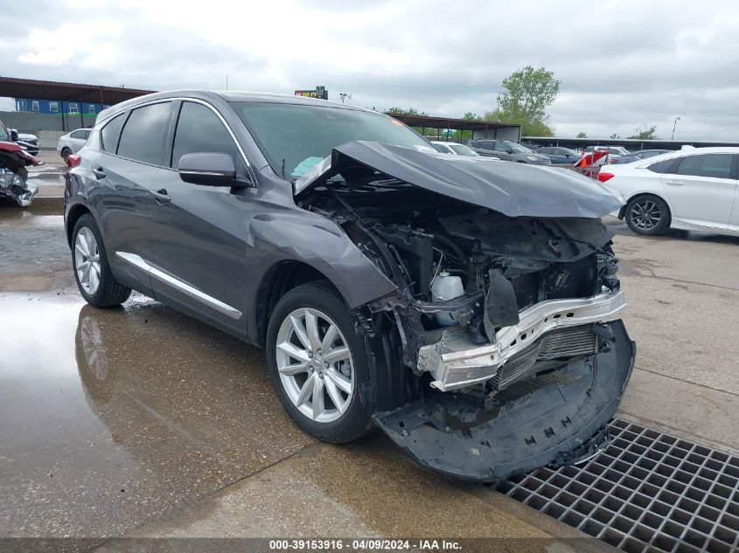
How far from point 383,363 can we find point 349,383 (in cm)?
25

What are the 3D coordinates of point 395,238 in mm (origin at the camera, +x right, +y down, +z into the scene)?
(126, -180, 2834)

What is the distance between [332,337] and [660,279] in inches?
216

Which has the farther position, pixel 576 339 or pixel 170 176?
pixel 170 176

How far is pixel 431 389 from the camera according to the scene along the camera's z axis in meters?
2.86

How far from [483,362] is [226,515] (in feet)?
4.12

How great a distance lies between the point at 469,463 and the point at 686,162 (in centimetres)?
910

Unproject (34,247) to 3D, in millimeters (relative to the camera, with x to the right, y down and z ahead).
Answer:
(-4329, -373, 7637)

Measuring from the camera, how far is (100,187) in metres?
4.67

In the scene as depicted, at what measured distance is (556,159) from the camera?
33.2 meters

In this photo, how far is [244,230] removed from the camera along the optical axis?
3289 mm

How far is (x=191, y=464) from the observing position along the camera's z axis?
284 cm

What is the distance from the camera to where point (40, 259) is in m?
7.02

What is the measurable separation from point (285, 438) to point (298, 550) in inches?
34.2

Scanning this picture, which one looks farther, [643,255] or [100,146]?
[643,255]

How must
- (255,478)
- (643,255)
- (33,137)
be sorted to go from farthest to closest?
(33,137)
(643,255)
(255,478)

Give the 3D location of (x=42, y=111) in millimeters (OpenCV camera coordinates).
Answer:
(-39613, -20019, 71562)

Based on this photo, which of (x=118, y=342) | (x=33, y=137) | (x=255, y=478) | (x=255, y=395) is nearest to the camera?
(x=255, y=478)

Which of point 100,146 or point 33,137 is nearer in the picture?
point 100,146

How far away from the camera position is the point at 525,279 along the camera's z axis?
10.0ft

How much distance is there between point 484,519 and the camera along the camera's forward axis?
8.32 feet

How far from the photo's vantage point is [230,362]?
407cm

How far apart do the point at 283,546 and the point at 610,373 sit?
2.16 meters
